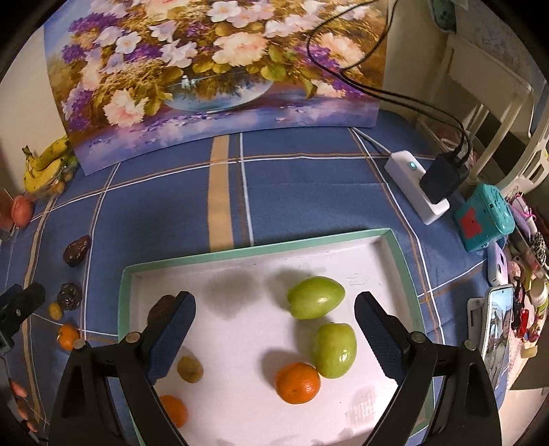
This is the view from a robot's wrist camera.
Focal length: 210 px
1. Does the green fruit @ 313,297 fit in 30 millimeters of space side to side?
No
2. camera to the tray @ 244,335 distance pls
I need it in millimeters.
Around 183 millimeters
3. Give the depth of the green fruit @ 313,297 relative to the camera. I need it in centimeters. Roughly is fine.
Around 17 centimeters
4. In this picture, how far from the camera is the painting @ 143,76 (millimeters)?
Around 203 millimeters
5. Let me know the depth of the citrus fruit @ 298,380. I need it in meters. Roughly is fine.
Around 0.14 meters
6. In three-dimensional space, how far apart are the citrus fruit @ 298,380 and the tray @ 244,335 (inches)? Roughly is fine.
Around 3 inches
